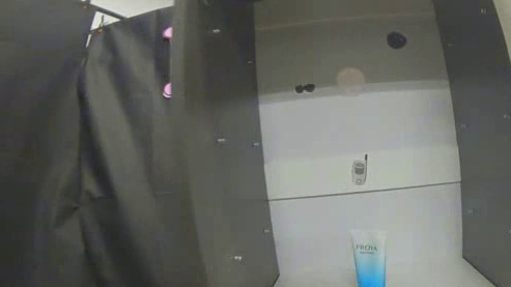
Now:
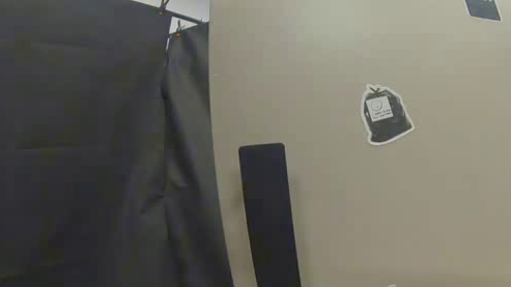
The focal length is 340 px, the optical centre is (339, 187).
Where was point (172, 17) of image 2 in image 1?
[96, 11]
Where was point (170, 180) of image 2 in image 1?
[85, 190]
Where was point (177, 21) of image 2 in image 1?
[101, 16]
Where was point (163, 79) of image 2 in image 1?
[81, 77]
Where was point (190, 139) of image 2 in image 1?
[105, 143]
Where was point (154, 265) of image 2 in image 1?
[75, 286]
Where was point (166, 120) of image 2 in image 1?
[81, 123]
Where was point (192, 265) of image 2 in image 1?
[114, 285]
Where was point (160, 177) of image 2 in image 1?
[74, 187]
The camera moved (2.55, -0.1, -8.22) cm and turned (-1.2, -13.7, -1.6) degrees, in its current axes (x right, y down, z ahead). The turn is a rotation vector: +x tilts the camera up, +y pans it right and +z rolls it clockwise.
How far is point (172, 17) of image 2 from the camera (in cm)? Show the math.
Same point in image 1: (96, 11)
Lens distortion: too large to triangulate
Depth by eye ≈ 114.5 cm
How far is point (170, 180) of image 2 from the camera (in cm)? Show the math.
Same point in image 1: (85, 190)
Lens distortion: too large to triangulate
Depth by eye ≈ 108.5 cm
